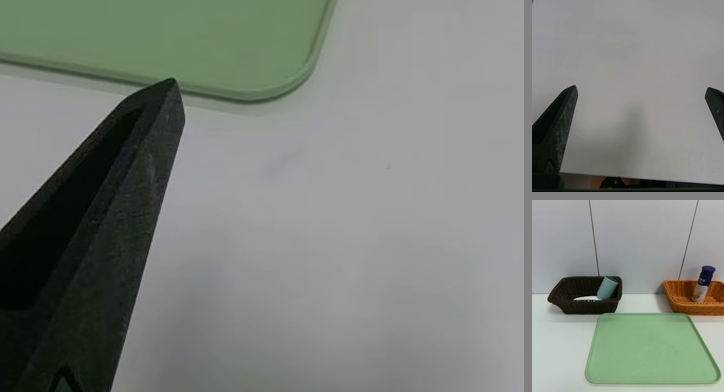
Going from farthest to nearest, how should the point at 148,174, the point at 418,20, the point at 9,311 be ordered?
the point at 418,20, the point at 148,174, the point at 9,311

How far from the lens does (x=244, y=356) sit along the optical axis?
0.951ft

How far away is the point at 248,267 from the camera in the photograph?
309 mm

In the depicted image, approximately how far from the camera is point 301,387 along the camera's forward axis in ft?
0.92

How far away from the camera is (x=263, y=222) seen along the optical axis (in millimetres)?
319

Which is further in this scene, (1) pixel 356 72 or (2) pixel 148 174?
(1) pixel 356 72

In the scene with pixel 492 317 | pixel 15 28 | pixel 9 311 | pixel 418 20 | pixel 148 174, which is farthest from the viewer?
pixel 15 28

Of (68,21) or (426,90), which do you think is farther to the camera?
(68,21)

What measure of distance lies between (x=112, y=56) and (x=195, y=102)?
56mm

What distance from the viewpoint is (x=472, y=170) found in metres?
0.32

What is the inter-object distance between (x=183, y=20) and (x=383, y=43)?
0.11m

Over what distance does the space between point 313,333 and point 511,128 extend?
0.462ft

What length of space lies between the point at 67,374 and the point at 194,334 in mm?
219

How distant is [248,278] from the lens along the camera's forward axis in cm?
30.7

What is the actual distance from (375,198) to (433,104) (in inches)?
2.48

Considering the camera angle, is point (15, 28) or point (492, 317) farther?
point (15, 28)

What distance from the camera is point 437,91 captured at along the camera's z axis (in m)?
0.34

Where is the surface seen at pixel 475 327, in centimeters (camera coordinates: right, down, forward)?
(8.9, 5.5, 28.2)

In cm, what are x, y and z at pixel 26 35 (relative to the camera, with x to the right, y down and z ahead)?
(-12.6, -8.8, 39.2)

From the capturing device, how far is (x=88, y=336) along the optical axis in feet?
0.28

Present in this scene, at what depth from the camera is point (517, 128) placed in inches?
12.88

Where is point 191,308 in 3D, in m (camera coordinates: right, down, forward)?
(-0.028, 0.047, 0.303)
